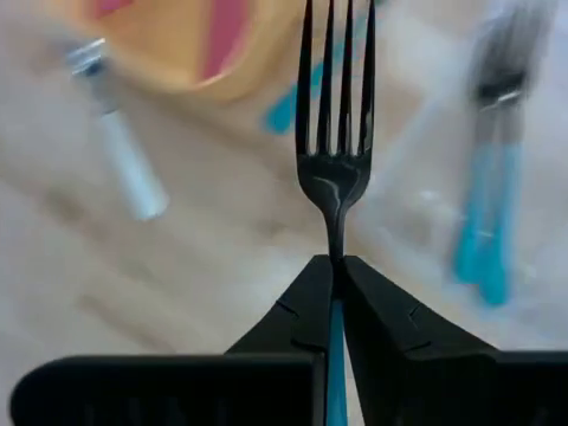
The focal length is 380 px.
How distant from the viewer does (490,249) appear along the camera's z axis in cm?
25.5

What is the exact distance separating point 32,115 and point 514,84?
0.364 metres

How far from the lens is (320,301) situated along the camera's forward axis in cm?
7.7

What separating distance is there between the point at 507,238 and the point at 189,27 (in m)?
0.274

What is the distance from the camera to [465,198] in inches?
10.28

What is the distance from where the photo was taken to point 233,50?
284 mm

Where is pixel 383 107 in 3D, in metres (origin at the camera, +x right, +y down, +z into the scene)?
(0.072, -0.076, 0.273)

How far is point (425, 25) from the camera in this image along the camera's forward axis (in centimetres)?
26.9

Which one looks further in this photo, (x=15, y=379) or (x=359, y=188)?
(x=15, y=379)

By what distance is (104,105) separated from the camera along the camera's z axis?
1.009ft

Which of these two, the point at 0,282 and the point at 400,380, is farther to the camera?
the point at 0,282

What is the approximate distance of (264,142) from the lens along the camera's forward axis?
28.6 centimetres

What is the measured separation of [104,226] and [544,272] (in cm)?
32.2

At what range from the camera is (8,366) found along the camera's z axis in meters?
0.316

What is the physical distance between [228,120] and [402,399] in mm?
257

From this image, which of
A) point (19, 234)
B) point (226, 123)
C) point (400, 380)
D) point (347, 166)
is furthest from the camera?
point (19, 234)

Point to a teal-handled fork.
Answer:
(336, 154)

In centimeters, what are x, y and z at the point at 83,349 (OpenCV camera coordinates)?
(-15.4, 10.5, 30.6)
